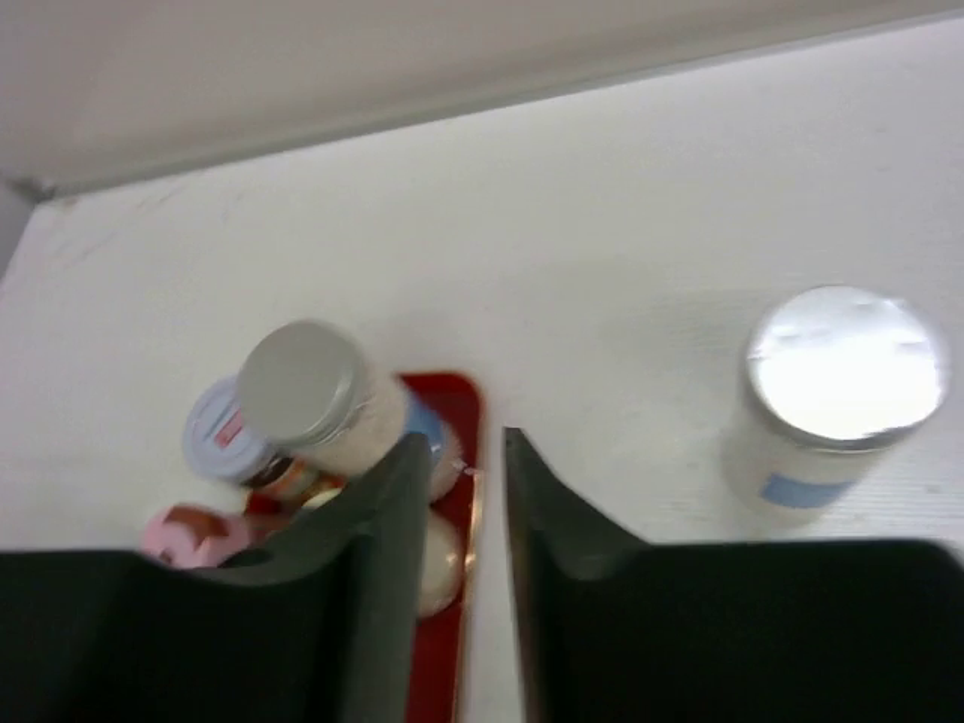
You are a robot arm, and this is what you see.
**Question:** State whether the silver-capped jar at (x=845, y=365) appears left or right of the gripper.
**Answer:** Right, I think.

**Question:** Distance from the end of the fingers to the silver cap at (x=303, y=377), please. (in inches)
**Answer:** 5.3 inches in a straight line.

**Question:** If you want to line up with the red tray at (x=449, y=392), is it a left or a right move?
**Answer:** Left for the red tray at (x=449, y=392).

